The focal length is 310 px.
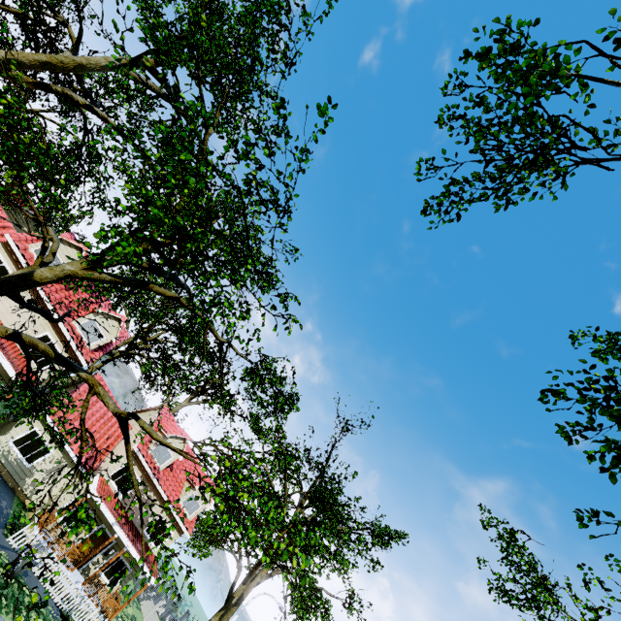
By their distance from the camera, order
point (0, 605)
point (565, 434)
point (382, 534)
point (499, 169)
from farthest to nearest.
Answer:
point (382, 534) → point (0, 605) → point (499, 169) → point (565, 434)

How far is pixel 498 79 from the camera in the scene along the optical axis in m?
10.3

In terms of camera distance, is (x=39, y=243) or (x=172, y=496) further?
(x=172, y=496)

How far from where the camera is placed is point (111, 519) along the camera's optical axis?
19.1 m

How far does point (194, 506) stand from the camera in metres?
24.3

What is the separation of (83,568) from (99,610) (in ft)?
8.62

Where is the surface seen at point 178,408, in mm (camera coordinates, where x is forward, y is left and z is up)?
(38375, 16369, -12052)

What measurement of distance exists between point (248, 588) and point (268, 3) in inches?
1976

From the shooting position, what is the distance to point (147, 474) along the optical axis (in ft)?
72.8

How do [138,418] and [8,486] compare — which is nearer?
[138,418]

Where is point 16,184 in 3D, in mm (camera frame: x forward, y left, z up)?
(9820, 9314, 3974)

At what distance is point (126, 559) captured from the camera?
2134 cm

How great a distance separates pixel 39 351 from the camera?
229 inches

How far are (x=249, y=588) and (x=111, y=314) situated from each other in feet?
121

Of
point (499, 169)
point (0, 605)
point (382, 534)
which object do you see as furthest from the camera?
point (382, 534)

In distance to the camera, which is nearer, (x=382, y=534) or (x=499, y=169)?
(x=499, y=169)

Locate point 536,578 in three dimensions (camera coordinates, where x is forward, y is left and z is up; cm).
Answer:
(2638, -1916, -2279)

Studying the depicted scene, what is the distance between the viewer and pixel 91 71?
739 inches

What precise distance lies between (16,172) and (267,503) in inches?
341

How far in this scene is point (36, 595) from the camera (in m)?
5.16

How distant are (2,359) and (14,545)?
9.22m

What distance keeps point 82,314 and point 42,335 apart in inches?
99.1

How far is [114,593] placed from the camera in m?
20.8
